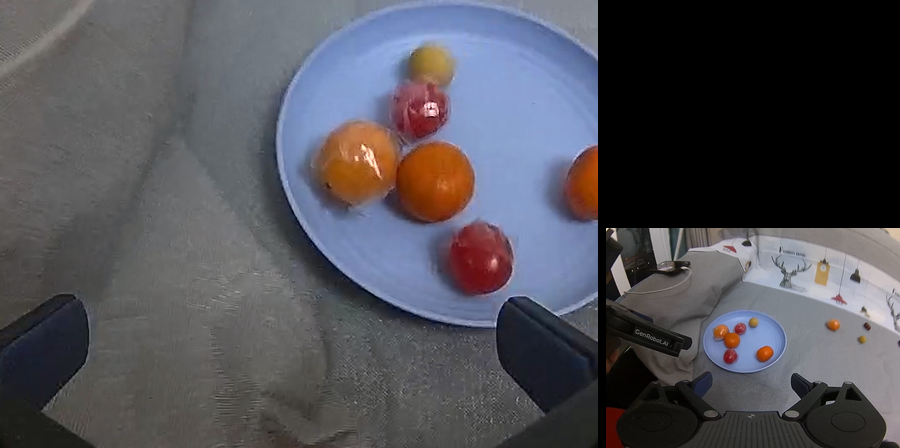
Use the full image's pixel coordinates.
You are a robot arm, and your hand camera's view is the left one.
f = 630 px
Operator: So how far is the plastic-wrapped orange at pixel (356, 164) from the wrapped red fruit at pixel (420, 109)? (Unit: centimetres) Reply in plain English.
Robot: The real-world distance between the plastic-wrapped orange at pixel (356, 164) and the wrapped red fruit at pixel (420, 109) is approximately 5.2 centimetres.
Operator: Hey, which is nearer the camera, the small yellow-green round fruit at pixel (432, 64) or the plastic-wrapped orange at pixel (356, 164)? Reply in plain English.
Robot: Of the plastic-wrapped orange at pixel (356, 164) and the small yellow-green round fruit at pixel (432, 64), the one nearer the lens is the plastic-wrapped orange.
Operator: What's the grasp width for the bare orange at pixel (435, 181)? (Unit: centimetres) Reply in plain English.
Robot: Edge to edge, the bare orange at pixel (435, 181) spans 3.9 centimetres.
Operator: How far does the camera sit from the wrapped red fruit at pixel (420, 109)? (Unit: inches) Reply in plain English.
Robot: The wrapped red fruit at pixel (420, 109) appears at a camera distance of 12.4 inches.
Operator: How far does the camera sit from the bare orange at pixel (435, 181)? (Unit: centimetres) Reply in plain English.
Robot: The bare orange at pixel (435, 181) sits 28.7 centimetres from the camera.
